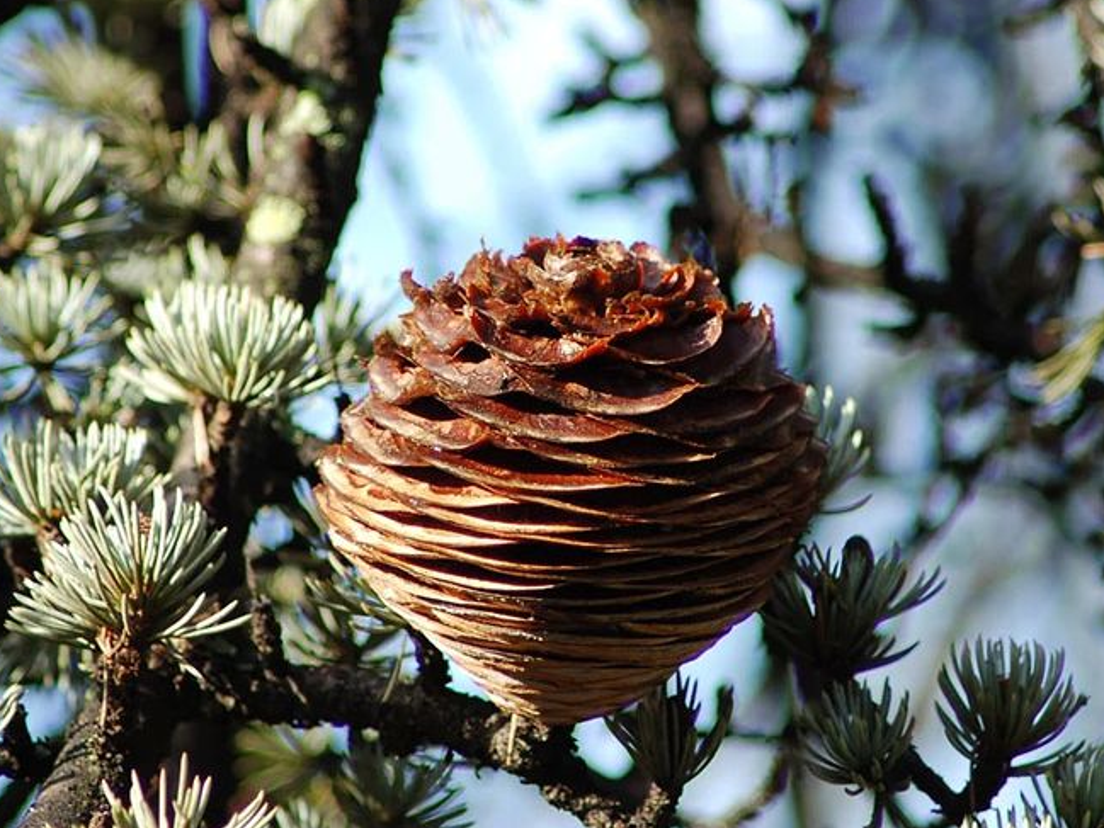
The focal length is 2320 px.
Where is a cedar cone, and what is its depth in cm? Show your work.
Location: (575, 471)
Opposite edges: (361, 568), (785, 374)
Size in the image = sqrt((785 - 361)^2 + (568 - 374)^2) = 466 px
Real size: about 5.2 cm
Depth = focal length * real size / size in the image = 2320 * 5.2 / 466 = 25.9 cm
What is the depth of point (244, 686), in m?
0.285
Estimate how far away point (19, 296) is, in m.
0.330
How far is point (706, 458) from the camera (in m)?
0.256
